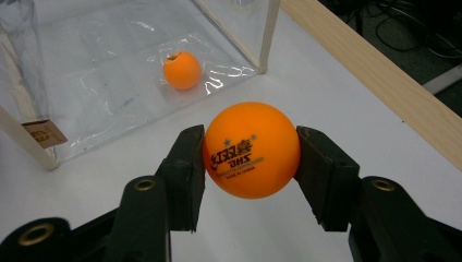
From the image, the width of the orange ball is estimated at 32 mm.
